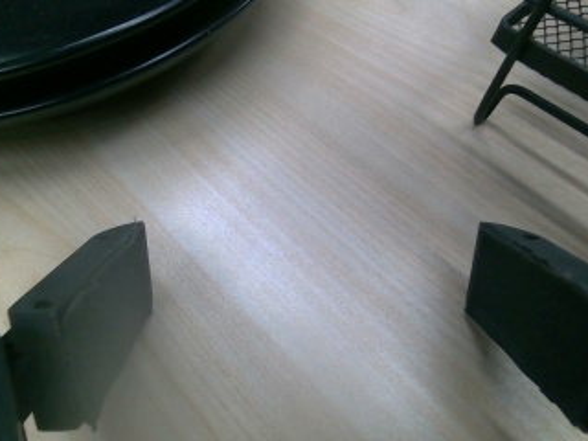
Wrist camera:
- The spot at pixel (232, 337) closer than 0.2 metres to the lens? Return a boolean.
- True
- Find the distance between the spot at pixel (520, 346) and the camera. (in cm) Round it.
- Approximately 8 centimetres.
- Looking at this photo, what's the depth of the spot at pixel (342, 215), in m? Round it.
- I'd say 0.11 metres.
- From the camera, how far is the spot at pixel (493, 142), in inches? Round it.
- It's about 5 inches away.
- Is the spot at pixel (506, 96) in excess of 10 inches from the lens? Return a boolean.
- False
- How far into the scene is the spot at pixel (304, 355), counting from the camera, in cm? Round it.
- It's 10 centimetres away.
